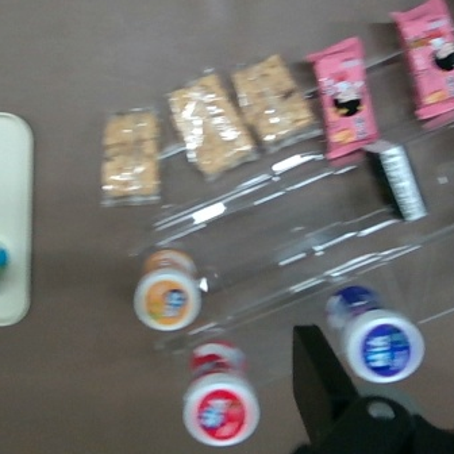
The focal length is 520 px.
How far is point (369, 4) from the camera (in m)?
0.613
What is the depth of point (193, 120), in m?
0.598
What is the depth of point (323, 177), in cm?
62.8
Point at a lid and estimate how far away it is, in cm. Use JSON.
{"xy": [220, 404], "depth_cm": 41.6}
